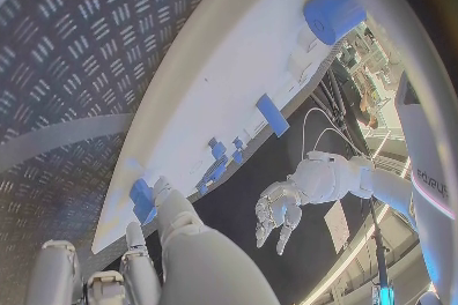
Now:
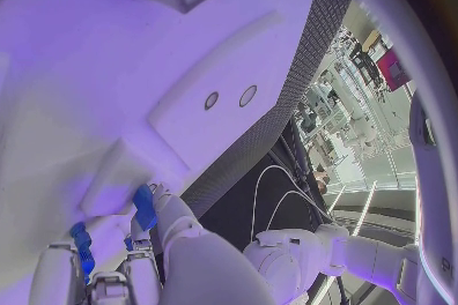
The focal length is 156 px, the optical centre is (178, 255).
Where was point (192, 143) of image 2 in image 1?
[279, 103]
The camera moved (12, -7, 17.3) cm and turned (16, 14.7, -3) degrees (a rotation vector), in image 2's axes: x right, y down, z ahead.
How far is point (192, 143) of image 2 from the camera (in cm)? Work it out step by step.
Same point in image 1: (279, 103)
Lens distortion: too large to triangulate
Depth ≈ 12.4 cm
